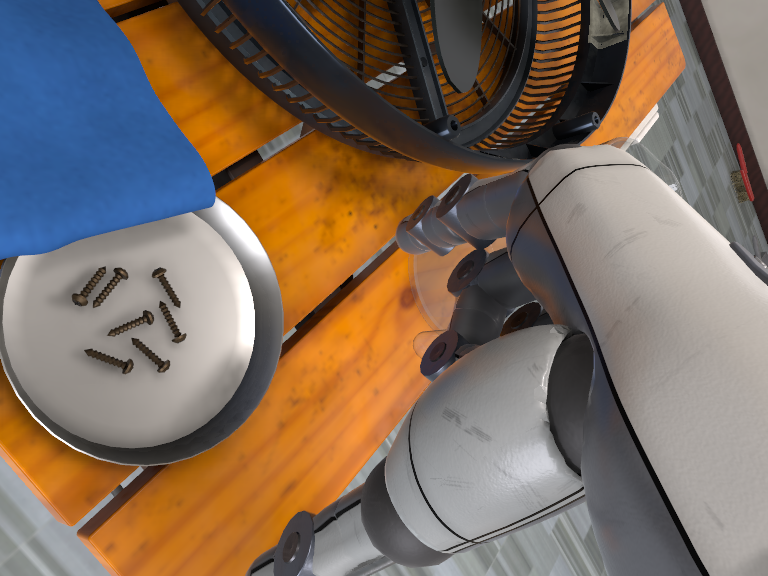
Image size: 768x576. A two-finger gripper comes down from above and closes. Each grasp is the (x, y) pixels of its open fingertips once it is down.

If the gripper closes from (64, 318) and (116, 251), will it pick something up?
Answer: Yes

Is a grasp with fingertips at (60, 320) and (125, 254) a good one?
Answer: Yes

